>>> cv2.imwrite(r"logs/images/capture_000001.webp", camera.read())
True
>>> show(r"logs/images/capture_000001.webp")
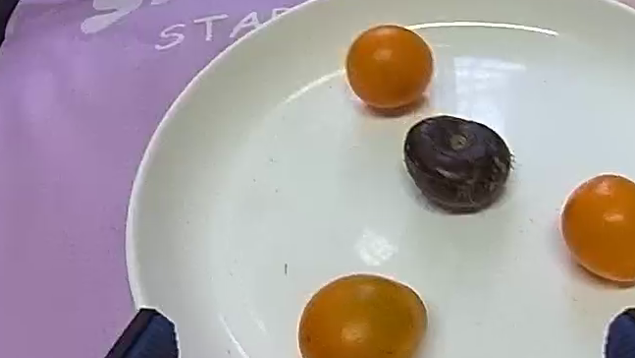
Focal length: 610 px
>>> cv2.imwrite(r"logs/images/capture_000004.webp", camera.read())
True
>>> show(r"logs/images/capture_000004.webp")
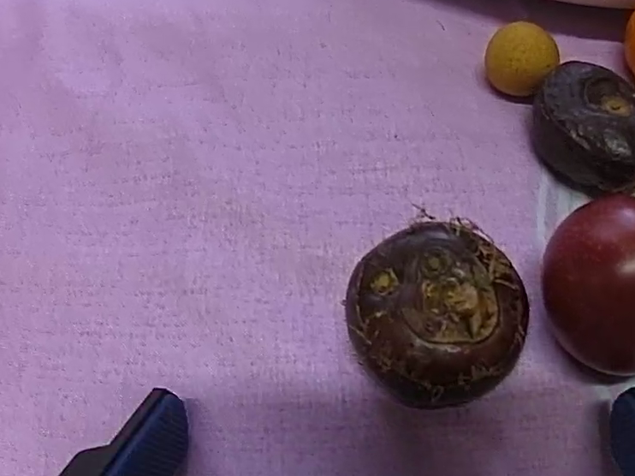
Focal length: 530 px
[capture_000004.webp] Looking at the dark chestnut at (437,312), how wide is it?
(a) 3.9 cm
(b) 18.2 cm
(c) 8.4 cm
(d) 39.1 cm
a
